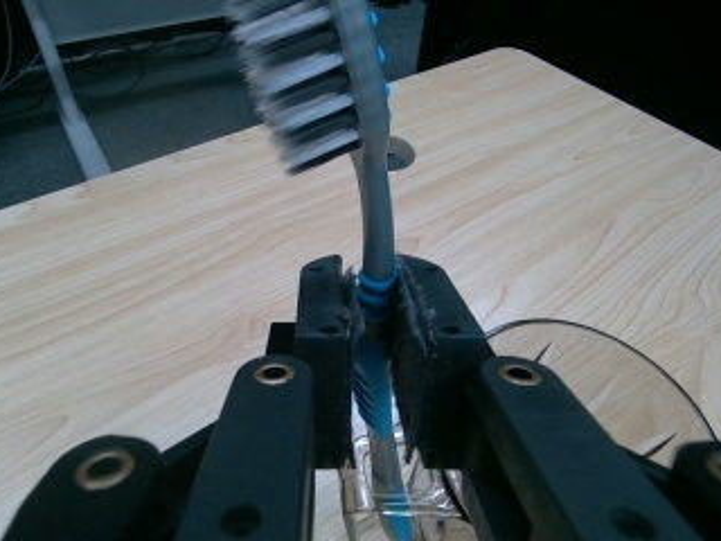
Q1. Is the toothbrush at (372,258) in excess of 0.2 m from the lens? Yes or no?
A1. no

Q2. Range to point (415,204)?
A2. ~0.357 m

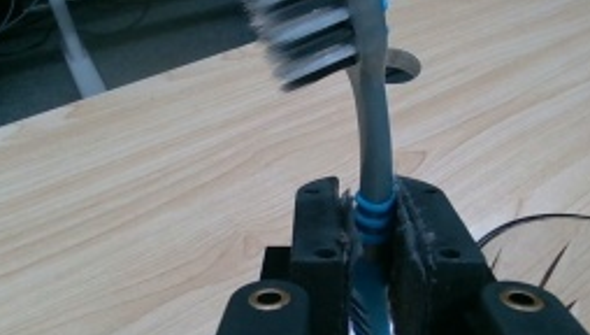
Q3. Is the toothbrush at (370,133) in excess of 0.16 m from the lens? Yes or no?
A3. no

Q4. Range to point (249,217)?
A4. ~0.279 m

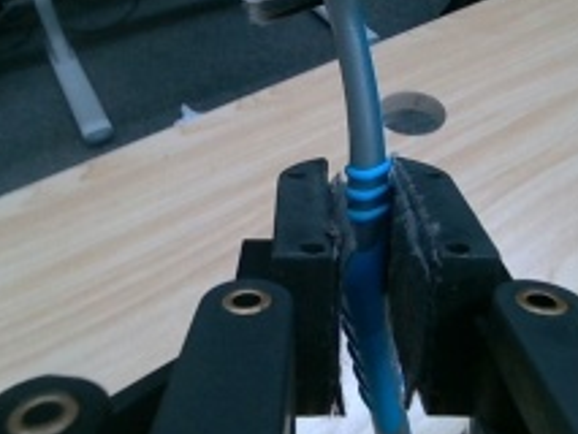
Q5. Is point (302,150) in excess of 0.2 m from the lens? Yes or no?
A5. yes

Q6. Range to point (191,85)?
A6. ~1.485 m

